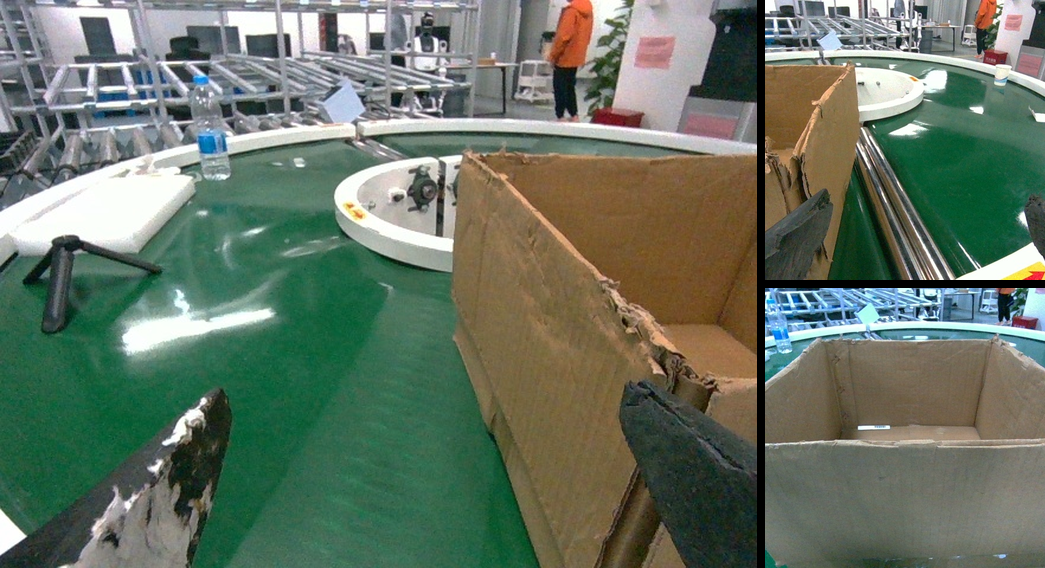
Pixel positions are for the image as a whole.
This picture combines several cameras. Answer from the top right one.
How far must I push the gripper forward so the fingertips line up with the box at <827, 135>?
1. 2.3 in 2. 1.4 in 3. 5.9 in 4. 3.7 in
3. 5.9 in

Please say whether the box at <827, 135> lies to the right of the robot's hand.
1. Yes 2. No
2. No

